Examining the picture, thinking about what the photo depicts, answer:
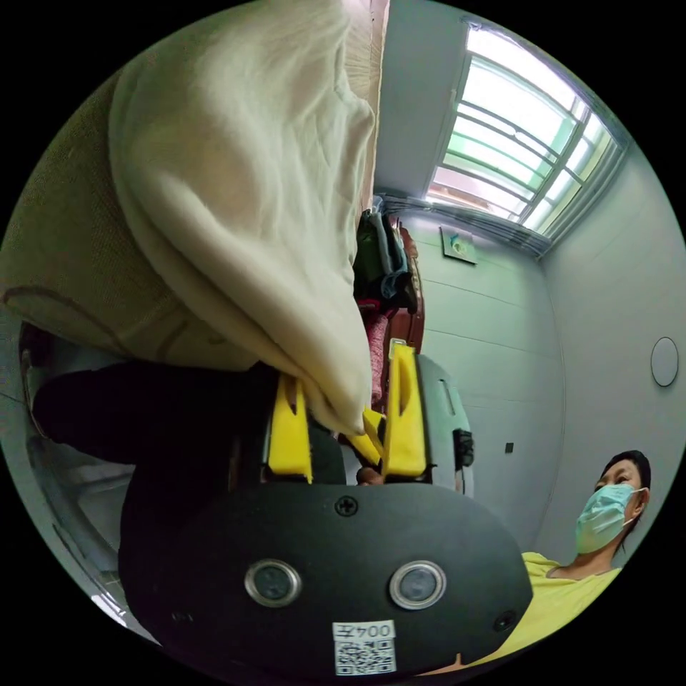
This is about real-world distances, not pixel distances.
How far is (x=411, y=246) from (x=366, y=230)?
1.628 meters

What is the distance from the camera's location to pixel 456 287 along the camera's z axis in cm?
223.9

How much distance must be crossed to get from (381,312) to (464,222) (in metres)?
2.359

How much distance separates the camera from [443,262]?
7.667ft

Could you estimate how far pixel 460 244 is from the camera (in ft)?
7.801

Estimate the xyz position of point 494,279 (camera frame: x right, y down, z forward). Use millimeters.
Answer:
(2074, -974, 2257)

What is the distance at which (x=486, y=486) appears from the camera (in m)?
1.649

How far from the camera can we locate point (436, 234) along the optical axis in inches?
96.67

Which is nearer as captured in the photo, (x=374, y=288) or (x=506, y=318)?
(x=374, y=288)

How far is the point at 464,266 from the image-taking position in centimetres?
231.5

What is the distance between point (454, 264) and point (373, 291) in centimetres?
178.6

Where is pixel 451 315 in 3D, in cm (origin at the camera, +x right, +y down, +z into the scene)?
(125.1, -40.2, 215.0)

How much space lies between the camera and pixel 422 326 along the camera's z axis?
200.1 centimetres

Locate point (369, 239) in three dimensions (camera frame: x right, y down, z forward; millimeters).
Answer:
(136, -609, 1010)

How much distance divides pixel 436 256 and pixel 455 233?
2.076 feet

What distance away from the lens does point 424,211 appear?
2.345 meters

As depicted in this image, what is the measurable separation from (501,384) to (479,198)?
8.642ft

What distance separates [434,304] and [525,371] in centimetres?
151.2

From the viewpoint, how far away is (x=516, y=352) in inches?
79.10

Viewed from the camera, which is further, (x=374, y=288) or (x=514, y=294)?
(x=514, y=294)
